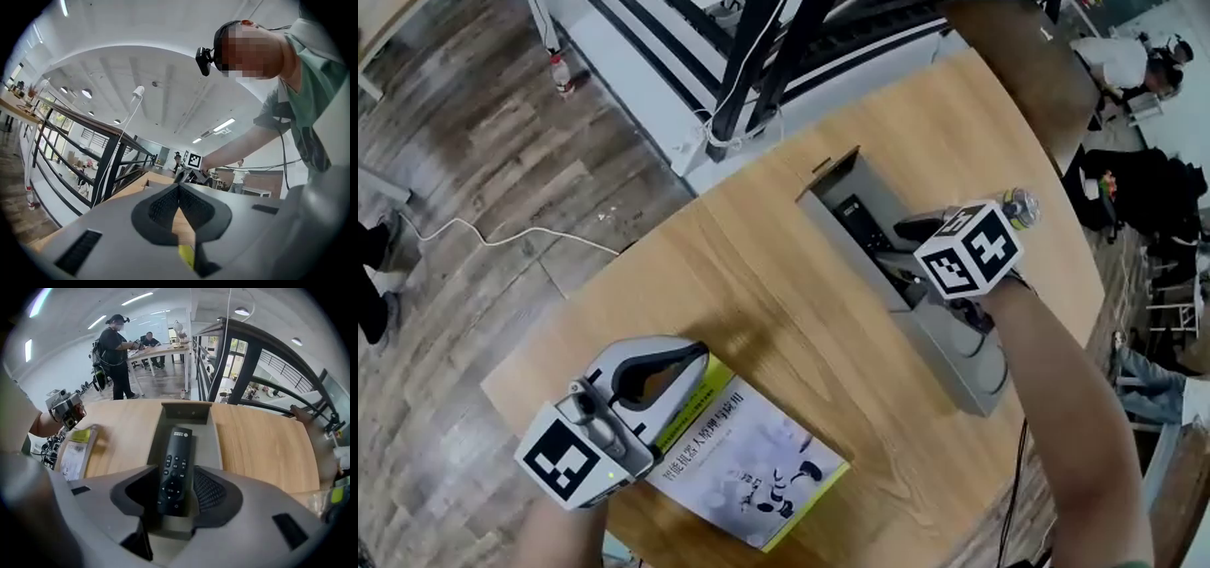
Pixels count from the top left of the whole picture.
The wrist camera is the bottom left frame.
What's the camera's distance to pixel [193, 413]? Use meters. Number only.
0.19
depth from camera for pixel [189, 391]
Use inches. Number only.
57
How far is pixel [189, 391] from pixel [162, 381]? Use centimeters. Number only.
80
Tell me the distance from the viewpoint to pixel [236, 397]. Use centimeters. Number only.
43
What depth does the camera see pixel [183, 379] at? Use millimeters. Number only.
1793
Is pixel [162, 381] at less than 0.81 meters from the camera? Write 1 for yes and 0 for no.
0
